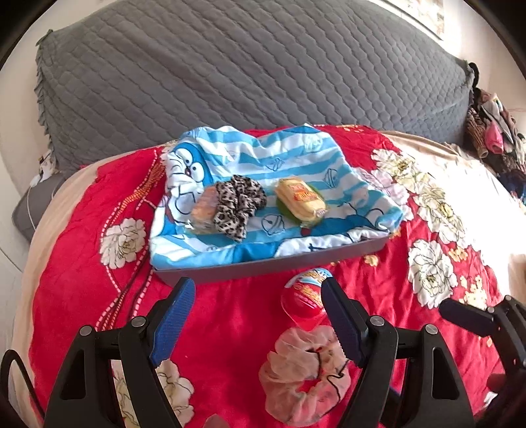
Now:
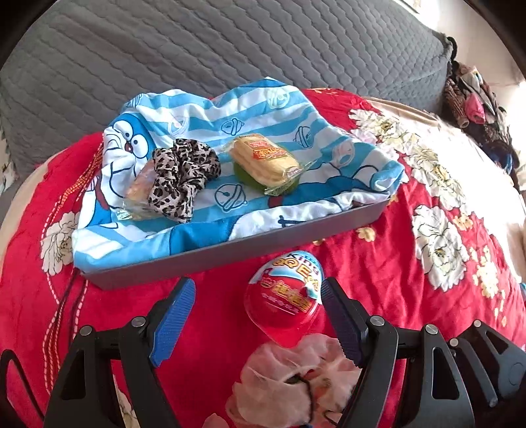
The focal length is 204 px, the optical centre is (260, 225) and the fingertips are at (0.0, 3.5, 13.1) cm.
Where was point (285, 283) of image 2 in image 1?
[309, 287]
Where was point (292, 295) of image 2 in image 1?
[313, 295]
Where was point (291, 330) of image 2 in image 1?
[310, 319]
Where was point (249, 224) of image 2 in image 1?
[289, 247]
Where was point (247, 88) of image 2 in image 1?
[289, 133]
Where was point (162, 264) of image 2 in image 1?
[224, 269]
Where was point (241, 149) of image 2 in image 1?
[284, 190]
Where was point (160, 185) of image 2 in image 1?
[224, 212]
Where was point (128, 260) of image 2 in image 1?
[200, 264]
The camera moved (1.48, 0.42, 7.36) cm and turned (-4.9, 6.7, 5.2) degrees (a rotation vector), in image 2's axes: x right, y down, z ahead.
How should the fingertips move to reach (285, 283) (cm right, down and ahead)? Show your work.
Same point in image 1: (309, 287)
Lens distortion: too large to triangulate
Depth ~ 12.2 cm
Right of the camera = (x - centre x) * depth / focal length = (285 - 260) * 12.2 / 204 = 1.5 cm
Down from the camera = (y - centre y) * depth / focal length = (283 - 225) * 12.2 / 204 = 3.5 cm
From the fingertips = (right, down, depth) - fingertips = (1.5, 3.5, 12.2) - (0.0, 3.5, 13.1) = (1.5, 0.0, -0.9) cm
If I closed now, would that point be between the fingertips? yes
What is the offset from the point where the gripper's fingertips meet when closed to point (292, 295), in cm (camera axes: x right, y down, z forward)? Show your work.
Same point in image 1: (313, 295)
Lens distortion: too large to triangulate
Depth ~ 11.8 cm
Right of the camera ~ 1.9 cm
Down from the camera ~ 4.2 cm
From the fingertips = (right, down, depth) - fingertips = (1.9, 4.2, 11.8) - (0.0, 3.5, 13.1) = (1.9, 0.7, -1.3) cm
If I closed now, would that point be between the fingertips? yes
